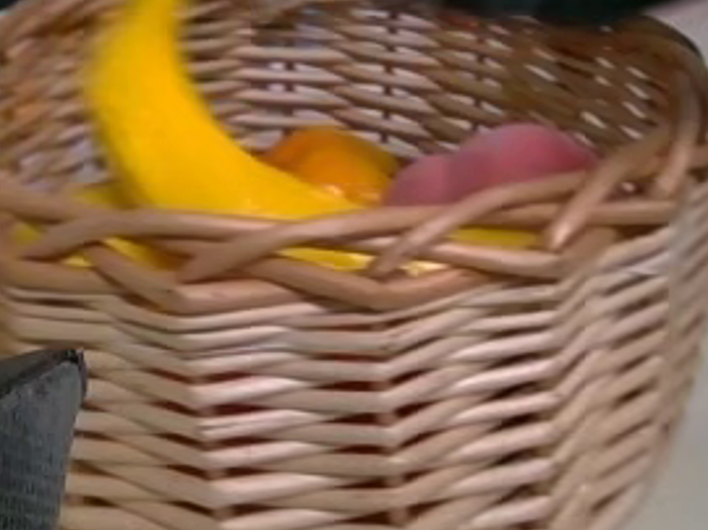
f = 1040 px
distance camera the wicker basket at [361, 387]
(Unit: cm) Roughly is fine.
The camera is 18 centimeters from the wicker basket at [361, 387].
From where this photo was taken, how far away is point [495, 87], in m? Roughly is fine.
Looks like 0.32 meters.
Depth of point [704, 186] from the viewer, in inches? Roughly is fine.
Roughly 9 inches from the viewpoint.
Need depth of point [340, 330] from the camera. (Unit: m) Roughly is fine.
Around 0.18 meters.
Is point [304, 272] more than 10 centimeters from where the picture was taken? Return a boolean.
true
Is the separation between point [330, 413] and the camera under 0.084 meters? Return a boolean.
false
